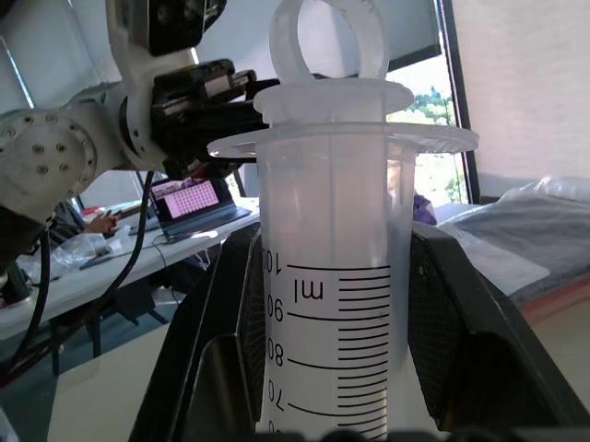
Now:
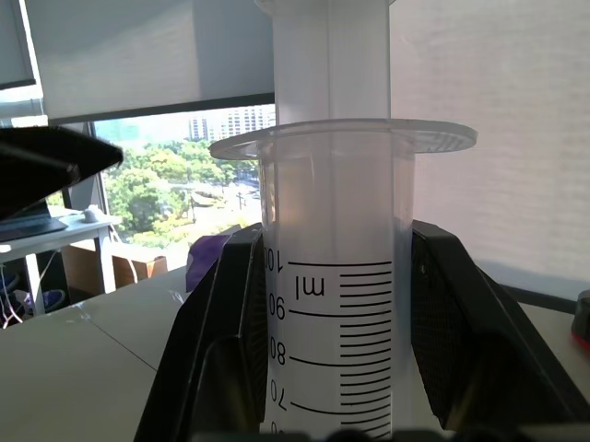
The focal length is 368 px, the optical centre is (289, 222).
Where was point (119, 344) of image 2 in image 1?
hidden
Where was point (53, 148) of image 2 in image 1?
hidden
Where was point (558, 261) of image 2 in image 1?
out of view
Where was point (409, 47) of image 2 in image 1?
out of view
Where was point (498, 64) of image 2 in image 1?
out of view
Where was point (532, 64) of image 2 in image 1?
out of view
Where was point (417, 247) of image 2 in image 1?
on the gripper
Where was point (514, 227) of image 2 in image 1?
out of view
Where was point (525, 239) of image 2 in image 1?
out of view
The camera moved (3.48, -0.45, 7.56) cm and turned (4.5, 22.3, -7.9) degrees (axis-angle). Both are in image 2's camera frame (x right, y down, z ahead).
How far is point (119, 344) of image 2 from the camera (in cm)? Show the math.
Match in image 1: hidden, so can't triangulate
Depth ≈ 46.5 cm
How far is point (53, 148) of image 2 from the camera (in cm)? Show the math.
Match in image 1: hidden, so can't triangulate
Depth ≈ 15.7 cm
